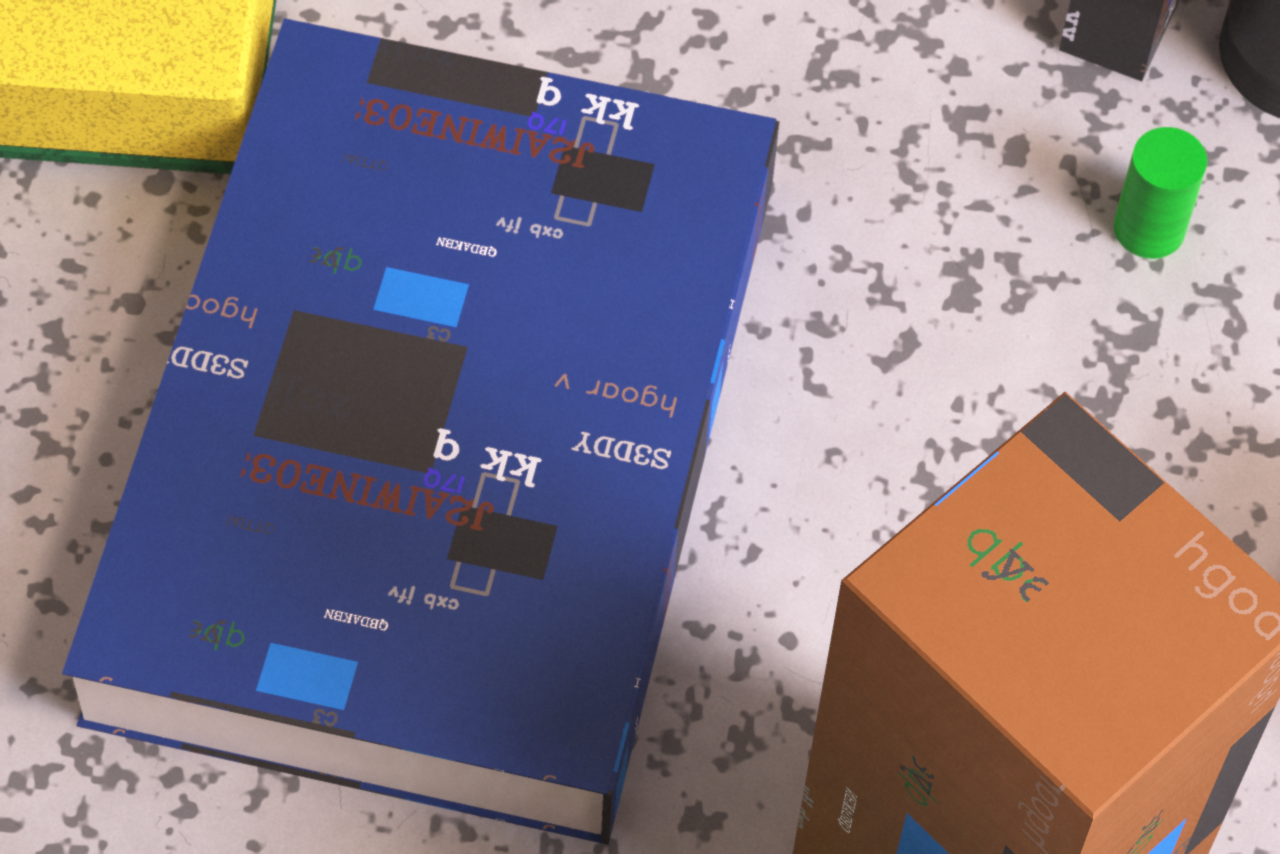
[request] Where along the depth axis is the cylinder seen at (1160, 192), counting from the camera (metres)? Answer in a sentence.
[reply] I'd estimate 0.966 m.
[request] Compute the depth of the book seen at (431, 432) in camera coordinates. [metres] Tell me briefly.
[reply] 0.924 m.
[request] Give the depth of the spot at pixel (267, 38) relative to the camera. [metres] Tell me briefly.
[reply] 1.014 m, roughly.
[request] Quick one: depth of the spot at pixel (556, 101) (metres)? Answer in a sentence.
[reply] The camera is 0.976 m from the spot at pixel (556, 101).
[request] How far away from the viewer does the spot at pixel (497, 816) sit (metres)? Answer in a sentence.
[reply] I'd estimate 0.907 m.
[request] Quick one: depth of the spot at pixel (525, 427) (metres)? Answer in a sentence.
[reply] Its depth is about 0.926 m.
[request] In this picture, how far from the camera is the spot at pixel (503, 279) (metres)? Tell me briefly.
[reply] Roughly 0.948 m.
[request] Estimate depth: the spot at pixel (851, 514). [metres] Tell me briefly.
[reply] About 0.954 m from the camera.
